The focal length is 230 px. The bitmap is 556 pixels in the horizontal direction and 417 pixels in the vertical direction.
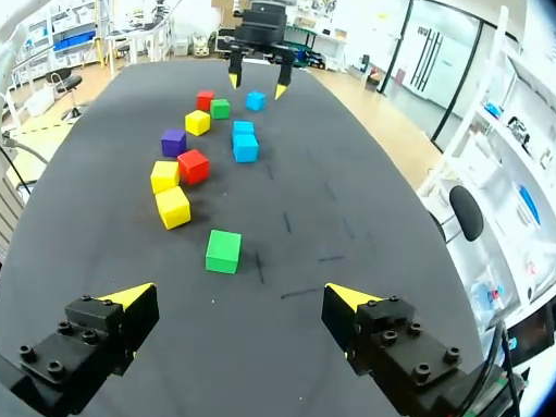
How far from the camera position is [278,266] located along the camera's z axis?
24.1cm

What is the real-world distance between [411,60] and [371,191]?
4.448 metres

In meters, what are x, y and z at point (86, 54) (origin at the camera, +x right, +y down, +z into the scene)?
(-3.414, -2.912, 2.387)

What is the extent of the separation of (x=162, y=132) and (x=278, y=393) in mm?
406

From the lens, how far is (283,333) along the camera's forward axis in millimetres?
195

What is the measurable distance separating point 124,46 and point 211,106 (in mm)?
3496

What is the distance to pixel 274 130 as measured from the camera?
16.46 inches

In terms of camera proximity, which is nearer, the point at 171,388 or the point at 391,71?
the point at 171,388

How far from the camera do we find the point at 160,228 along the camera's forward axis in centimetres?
23.3

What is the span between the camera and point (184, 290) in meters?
0.198

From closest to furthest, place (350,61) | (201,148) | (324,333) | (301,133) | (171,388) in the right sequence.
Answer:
1. (171,388)
2. (324,333)
3. (201,148)
4. (301,133)
5. (350,61)

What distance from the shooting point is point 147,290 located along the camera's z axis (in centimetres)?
8.8

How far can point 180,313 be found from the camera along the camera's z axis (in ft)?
0.600

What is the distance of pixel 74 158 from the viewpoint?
263mm

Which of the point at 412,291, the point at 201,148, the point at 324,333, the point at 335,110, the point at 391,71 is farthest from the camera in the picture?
the point at 391,71

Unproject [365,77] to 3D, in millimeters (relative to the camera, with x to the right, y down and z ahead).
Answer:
(1784, -2523, 3763)

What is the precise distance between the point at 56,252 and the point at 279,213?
28.5 centimetres

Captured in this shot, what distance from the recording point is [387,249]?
292 millimetres

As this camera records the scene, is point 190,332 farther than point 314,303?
No

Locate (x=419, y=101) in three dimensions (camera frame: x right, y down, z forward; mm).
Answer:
(2531, -1816, 3145)

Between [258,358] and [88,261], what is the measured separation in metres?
0.202

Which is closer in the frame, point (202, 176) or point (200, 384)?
point (200, 384)

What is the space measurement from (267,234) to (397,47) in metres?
4.792
